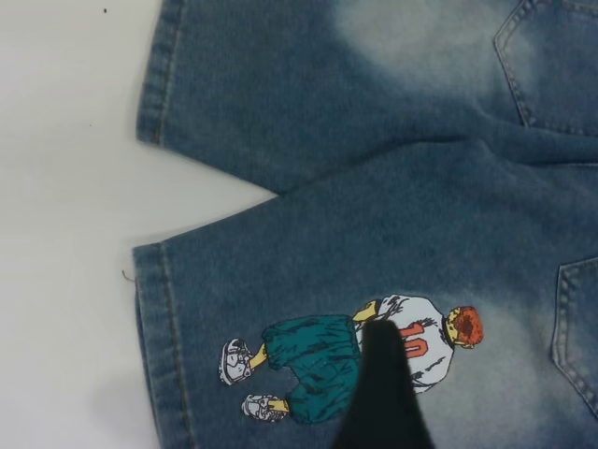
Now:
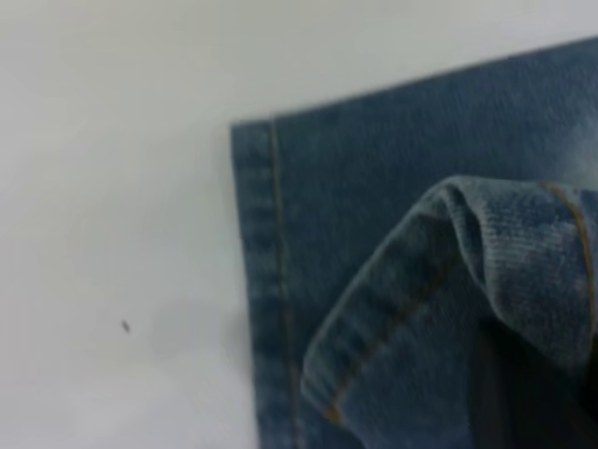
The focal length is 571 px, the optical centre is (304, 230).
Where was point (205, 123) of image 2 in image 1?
out of view
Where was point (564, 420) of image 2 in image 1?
on the gripper
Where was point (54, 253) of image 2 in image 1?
out of view
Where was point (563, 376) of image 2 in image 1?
on the gripper
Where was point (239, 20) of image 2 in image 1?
out of view
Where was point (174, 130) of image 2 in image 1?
out of view
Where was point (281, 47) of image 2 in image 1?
out of view
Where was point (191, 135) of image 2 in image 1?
out of view
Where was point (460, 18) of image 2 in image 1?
out of view
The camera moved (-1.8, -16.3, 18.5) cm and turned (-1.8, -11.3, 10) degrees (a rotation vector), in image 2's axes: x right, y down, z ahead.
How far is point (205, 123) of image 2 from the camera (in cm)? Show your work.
Same point in image 1: out of view, so can't triangulate
Estimated depth ≈ 23.2 cm
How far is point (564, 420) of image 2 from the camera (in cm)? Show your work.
Same point in image 1: it moves with the camera, so can't triangulate
Estimated depth ≈ 8.8 cm
